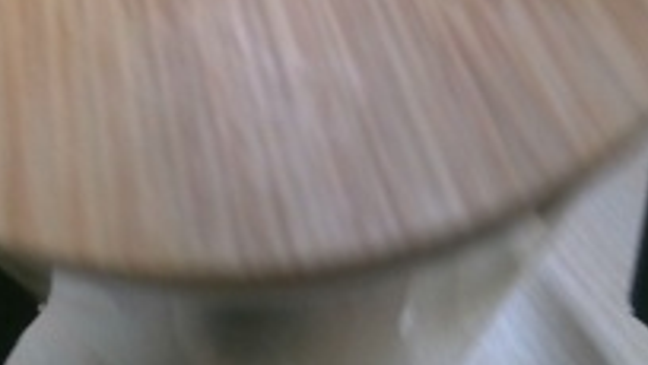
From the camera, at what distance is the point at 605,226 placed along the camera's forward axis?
0.413 ft

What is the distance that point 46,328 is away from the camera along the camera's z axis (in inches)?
4.49

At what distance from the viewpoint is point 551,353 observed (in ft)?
0.38

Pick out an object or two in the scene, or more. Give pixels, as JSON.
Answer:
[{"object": "round wooden lid", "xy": [258, 1]}]

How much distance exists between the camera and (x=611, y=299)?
4.71 inches

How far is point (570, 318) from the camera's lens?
118mm
